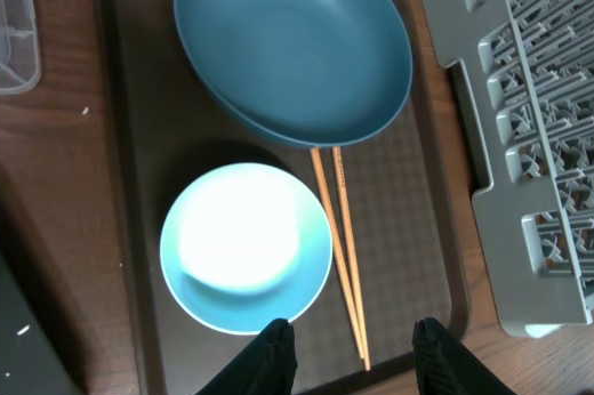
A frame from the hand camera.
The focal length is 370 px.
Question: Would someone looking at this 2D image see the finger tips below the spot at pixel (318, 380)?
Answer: No.

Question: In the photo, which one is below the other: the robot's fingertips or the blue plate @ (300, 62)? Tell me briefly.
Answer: The robot's fingertips appear below the blue plate @ (300, 62) in the photo.

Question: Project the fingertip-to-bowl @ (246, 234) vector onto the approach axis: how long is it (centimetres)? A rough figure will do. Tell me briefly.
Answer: 19 centimeters.

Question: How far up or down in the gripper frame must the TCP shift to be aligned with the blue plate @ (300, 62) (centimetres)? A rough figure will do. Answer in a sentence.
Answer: Offset is 4 centimeters up.

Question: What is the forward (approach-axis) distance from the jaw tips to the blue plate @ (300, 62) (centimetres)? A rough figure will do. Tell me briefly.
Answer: Close to 30 centimeters.

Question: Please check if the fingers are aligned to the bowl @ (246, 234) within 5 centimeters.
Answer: no

